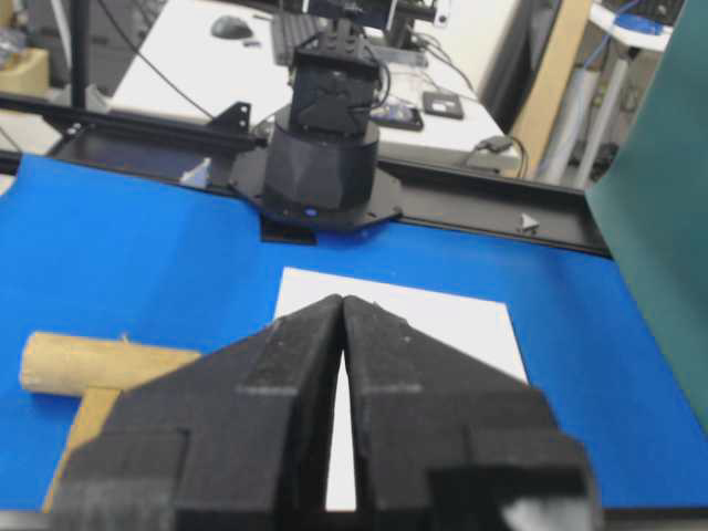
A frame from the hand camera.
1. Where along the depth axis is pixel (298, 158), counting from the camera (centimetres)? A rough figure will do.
72 cm
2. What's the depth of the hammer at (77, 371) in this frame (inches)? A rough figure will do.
19 in
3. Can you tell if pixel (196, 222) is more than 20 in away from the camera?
Yes
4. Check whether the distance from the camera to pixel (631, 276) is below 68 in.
Yes
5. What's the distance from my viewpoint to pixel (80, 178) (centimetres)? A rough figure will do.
75 cm
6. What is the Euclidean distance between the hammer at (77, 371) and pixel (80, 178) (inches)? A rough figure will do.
13 in
